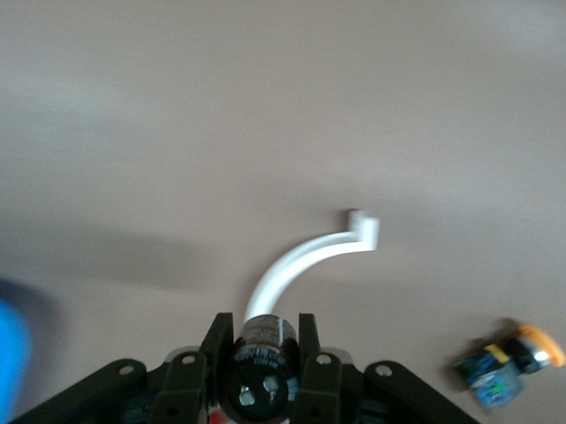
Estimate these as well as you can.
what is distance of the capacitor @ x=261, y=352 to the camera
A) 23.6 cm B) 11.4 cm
B) 11.4 cm
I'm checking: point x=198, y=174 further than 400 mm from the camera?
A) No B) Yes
A) No
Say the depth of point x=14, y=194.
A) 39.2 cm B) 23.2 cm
B) 23.2 cm
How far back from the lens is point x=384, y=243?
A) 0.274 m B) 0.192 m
A) 0.274 m
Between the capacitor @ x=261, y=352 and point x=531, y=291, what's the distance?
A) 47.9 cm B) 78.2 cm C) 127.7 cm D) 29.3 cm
D) 29.3 cm
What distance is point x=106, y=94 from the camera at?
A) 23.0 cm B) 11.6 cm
A) 23.0 cm
